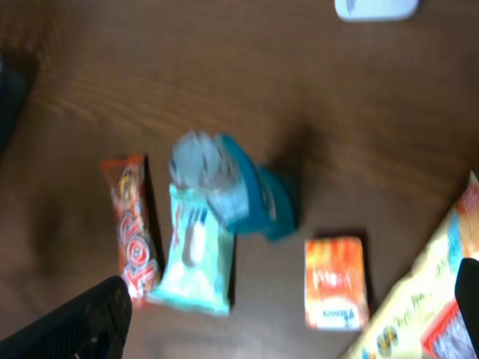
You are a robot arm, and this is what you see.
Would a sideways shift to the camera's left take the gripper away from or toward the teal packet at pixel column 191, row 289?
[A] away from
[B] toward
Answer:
[B]
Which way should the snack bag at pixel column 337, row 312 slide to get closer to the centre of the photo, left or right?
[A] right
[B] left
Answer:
[B]
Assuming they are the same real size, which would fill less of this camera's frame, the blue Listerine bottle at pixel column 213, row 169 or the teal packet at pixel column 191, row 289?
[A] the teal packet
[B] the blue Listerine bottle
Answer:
[A]
